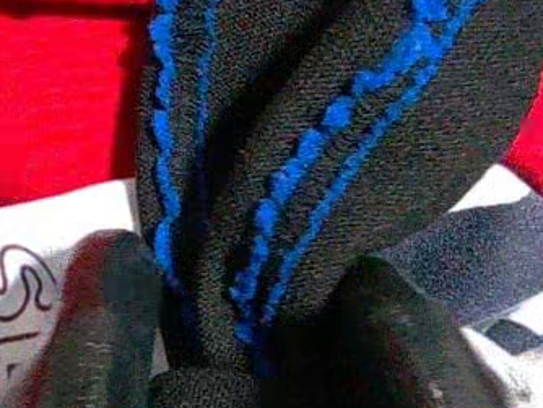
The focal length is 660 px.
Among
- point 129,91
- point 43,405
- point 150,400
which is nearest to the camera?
point 43,405

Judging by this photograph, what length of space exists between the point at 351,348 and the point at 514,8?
1.92 inches

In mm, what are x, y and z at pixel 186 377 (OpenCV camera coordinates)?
(-11, 23, 84)

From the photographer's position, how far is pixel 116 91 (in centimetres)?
11.7

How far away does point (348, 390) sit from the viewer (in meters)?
0.080

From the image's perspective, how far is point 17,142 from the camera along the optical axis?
0.110 m

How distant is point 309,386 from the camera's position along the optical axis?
3.54 inches

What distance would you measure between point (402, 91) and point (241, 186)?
2.4cm

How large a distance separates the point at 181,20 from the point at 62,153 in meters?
0.033

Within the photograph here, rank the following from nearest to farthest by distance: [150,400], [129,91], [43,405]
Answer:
1. [43,405]
2. [150,400]
3. [129,91]

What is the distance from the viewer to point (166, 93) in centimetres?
9.8

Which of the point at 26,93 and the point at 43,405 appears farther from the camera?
the point at 26,93

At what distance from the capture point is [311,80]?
89 mm

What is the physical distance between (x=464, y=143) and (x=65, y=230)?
66 mm

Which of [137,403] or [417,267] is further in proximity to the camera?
[417,267]

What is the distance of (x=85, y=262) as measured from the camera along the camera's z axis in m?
0.084

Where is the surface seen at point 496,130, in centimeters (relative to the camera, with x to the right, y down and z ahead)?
(3.1, -1.0, 9.7)

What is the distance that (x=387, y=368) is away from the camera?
0.073 meters

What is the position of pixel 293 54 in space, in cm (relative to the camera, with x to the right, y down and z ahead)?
(0.3, -2.2, 9.8)

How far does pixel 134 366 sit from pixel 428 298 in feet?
0.119

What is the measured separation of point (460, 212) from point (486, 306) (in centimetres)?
1.6

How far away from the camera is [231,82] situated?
98 mm
